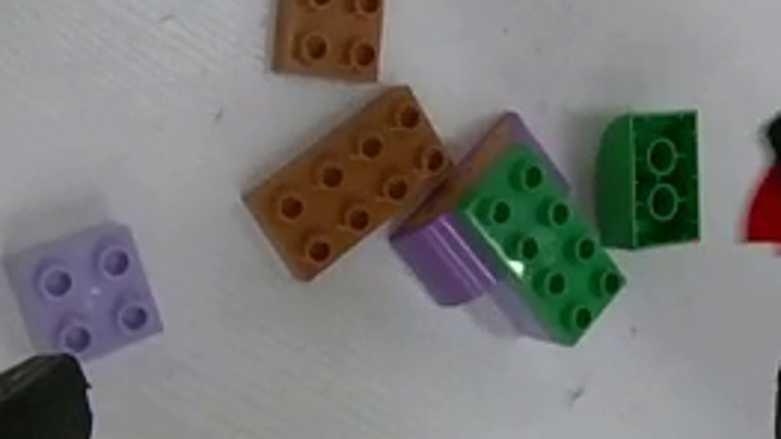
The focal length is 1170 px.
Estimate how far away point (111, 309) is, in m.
0.311
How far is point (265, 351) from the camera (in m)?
0.357
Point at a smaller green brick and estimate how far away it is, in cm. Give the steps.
Pixel: (648, 149)
Edges: (644, 113), (650, 243)
Span in the image = sqrt((650 - 644)**2 + (243 - 113)**2) = 130 px
Physical span ~ 4.7 cm
Depth = focal length * physical span / span in the image = 1170 * 4.7 / 130 = 42.3 cm
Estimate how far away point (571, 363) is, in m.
0.419
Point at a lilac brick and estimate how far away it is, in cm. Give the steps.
Pixel: (81, 289)
Edges: (24, 315), (145, 275)
Span in the image = sqrt((145 - 24)**2 + (315 - 275)**2) = 127 px
Physical span ~ 3.3 cm
Depth = focal length * physical span / span in the image = 1170 * 3.3 / 127 = 30.4 cm
